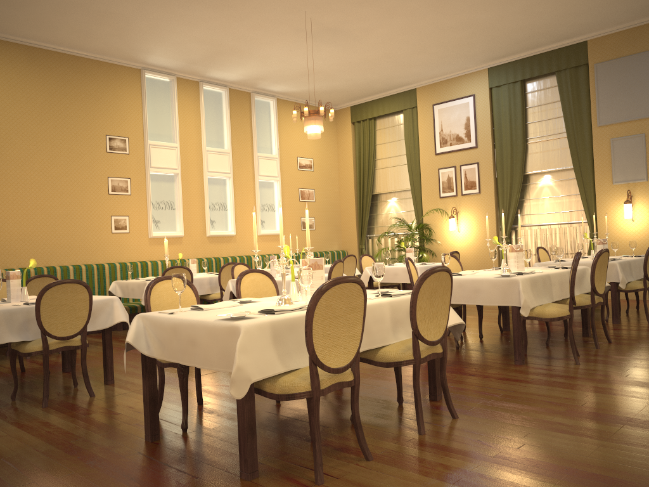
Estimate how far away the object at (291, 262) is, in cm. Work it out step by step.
Edge pixels: (285, 242), (296, 301)
True size ~ 39.4 cm
Size in the image = sqrt((296 - 285)**2 + (301 - 242)**2) = 60 px
Focal length ~ 560 px
Distance from the camera = focal length * true size / size in the image = 560 * 39.4 / 60 = 367.7 cm
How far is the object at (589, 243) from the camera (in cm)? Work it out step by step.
Edge pixels: (588, 232), (591, 258)
True size ~ 37.3 cm
Size in the image = sqrt((591 - 588)**2 + (258 - 232)**2) = 26 px
Distance from the camera = focal length * true size / size in the image = 560 * 37.3 / 26 = 803.4 cm
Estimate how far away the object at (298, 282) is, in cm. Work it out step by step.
Edge pixels: (296, 264), (299, 296)
True size ~ 22.7 cm
Size in the image = sqrt((299 - 296)**2 + (296 - 264)**2) = 32 px
Distance from the camera = focal length * true size / size in the image = 560 * 22.7 / 32 = 397.2 cm
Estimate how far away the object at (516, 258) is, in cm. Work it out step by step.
Edge pixels: (514, 244), (516, 272)
True size ~ 28.5 cm
Size in the image = sqrt((516 - 514)**2 + (272 - 244)**2) = 28 px
Distance from the camera = focal length * true size / size in the image = 560 * 28.5 / 28 = 570.0 cm
